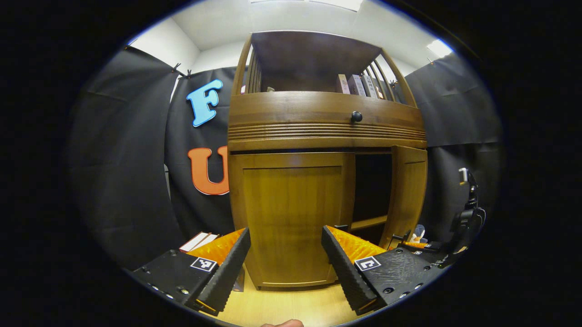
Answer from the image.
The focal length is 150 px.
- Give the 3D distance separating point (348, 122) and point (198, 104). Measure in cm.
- around 77.3 cm
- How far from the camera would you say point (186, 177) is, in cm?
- around 58.9 cm
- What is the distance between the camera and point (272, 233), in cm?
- around 28.2 cm
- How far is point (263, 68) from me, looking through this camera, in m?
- around 0.572 m
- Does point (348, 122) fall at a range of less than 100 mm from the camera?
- no
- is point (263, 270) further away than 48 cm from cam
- no
